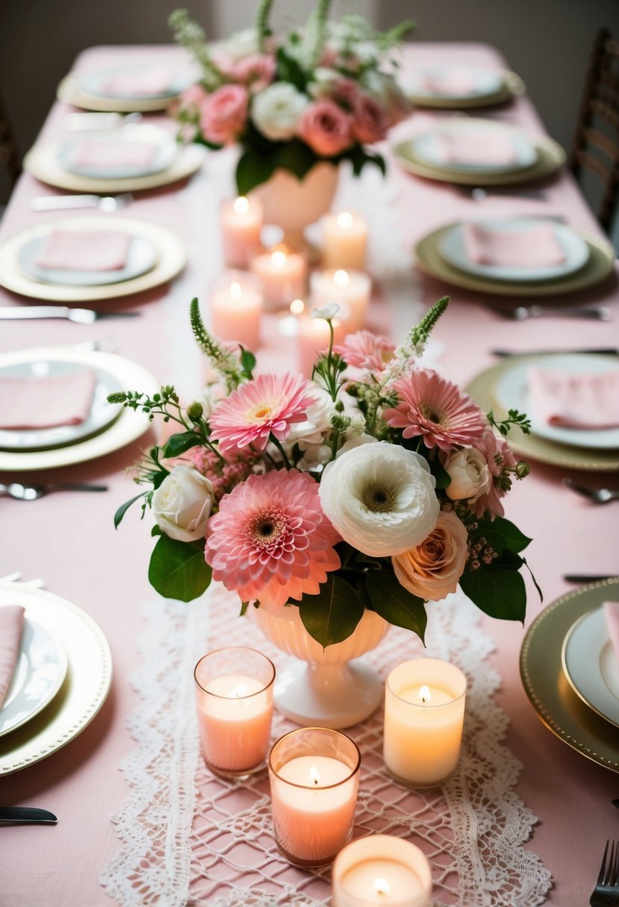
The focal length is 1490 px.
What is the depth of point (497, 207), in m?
2.63
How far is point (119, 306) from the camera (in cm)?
228.8
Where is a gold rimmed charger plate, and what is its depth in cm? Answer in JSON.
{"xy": [516, 288], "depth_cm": 232.0}
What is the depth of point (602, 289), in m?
2.36
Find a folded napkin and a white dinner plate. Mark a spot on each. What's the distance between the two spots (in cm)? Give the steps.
Folded napkin: at (513, 246), depth ≈ 241.6 cm
White dinner plate: at (523, 274), depth ≈ 235.0 cm
Offset across the image ≈ 5.4 cm
Depth offset = 241.6 − 235.0 = 6.6 cm
Straight-line distance = √(offset across the image² + depth offset²) = √(5.4² + 6.6²) = 8.5 cm
